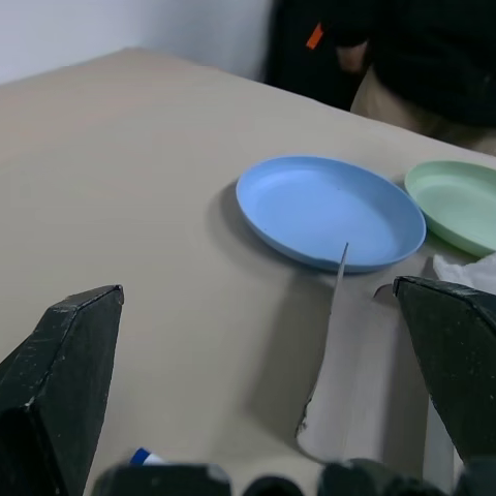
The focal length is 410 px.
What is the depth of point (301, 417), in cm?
25.0
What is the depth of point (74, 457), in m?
0.07
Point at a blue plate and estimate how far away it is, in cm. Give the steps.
Position in the image: (311, 206)
Edge pixels: (236, 186), (421, 242)
Size in the image = √((421 - 236)² + (242 - 186)²) = 193 px
Real size ≈ 18.1 cm
Depth = focal length · real size / size in the image = 410 · 18.1 / 193 = 38.5 cm
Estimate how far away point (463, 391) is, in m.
0.08
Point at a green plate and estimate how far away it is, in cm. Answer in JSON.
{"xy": [485, 211], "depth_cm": 47.9}
